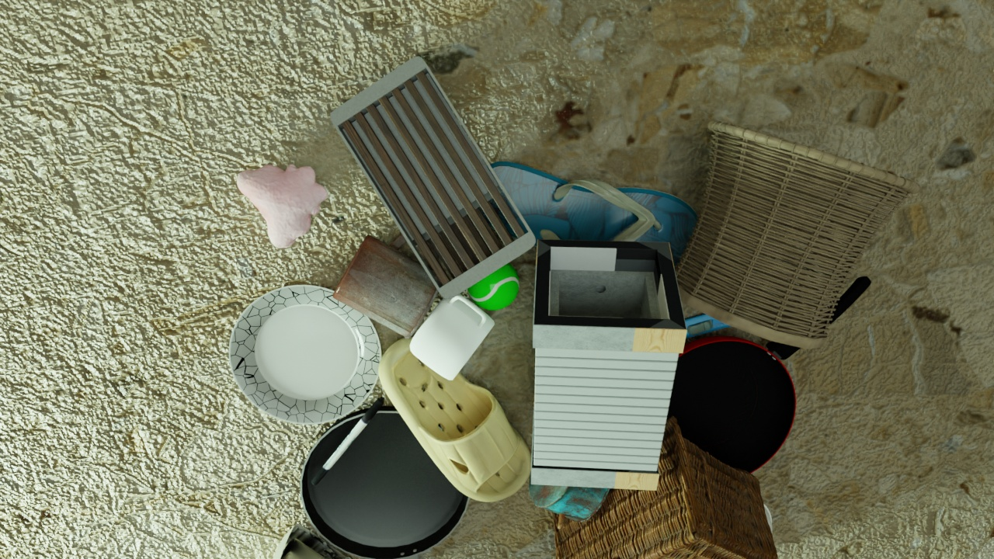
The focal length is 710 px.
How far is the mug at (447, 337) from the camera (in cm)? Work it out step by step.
Endpoints: (474, 303), (426, 366)
Real size ≈ 9.5 cm
Apparent size = sqrt((474 - 426)^2 + (366 - 303)^2) = 79 px
Depth = focal length * real size / apparent size = 710 * 9.5 / 79 = 85.4 cm
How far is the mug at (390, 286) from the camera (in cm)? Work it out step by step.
Endpoints: (349, 264), (429, 311)
Real size ≈ 11.2 cm
Apparent size = sqrt((429 - 349)^2 + (311 - 264)^2) = 93 px
Depth = focal length * real size / apparent size = 710 * 11.2 / 93 = 85.5 cm
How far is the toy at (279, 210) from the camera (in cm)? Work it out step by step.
Endpoints: (244, 170), (290, 246)
Real size ≈ 10.4 cm
Apparent size = sqrt((290 - 244)^2 + (246 - 170)^2) = 89 px
Depth = focal length * real size / apparent size = 710 * 10.4 / 89 = 83.0 cm
